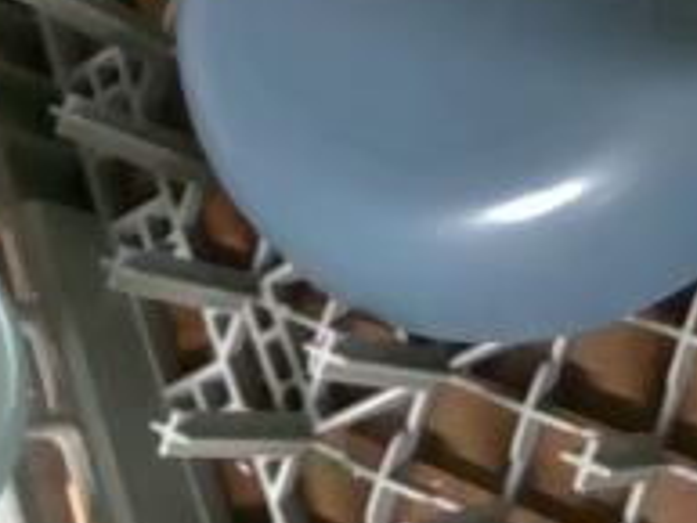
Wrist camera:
Input: Say which is more distant from the camera: the point at [576, 376] or the point at [362, 66].
(A) the point at [362, 66] (B) the point at [576, 376]
Output: B
Input: Say which is more distant from the camera: the point at [334, 84] or the point at [449, 503].
(A) the point at [334, 84] (B) the point at [449, 503]
Output: B
Input: I need the actual distance from the point at [576, 376] to the point at [449, 503], not the on-screen one.
(A) 10.1 cm (B) 5.6 cm
Output: B
